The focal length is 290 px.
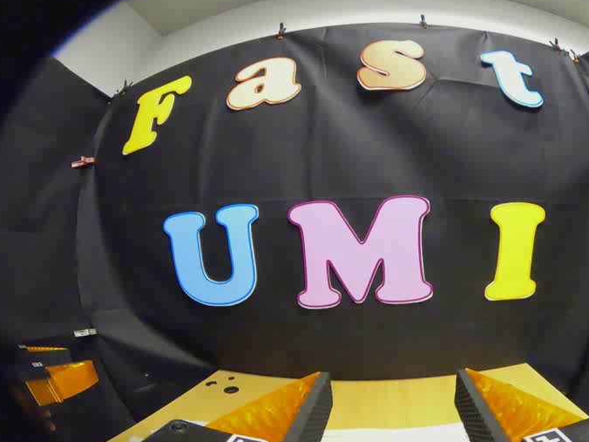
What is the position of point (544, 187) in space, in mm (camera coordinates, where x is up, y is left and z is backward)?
(138, -688, -550)

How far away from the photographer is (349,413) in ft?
1.78

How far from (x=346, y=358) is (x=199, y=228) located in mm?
599

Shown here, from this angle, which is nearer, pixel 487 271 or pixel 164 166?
pixel 487 271

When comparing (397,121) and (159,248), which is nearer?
(397,121)

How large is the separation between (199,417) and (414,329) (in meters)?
0.69

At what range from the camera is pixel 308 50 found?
77.0cm

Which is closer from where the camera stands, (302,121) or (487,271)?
(487,271)

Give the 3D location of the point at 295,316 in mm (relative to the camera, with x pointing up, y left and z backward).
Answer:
(-292, 7, -731)

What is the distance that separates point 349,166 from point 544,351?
3.001 feet

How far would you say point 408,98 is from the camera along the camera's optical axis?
672 mm

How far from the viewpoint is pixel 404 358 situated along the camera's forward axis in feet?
2.17

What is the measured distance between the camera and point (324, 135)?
0.72m

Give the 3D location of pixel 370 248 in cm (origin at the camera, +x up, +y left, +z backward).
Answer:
(-7.6, -18.8, -66.9)

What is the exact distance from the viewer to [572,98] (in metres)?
0.52

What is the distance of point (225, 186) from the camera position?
2.522 ft

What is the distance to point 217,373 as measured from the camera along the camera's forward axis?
857 millimetres

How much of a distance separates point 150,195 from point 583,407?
5.317 ft

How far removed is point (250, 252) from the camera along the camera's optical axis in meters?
0.75

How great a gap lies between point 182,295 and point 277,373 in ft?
1.34

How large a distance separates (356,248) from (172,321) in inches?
26.63
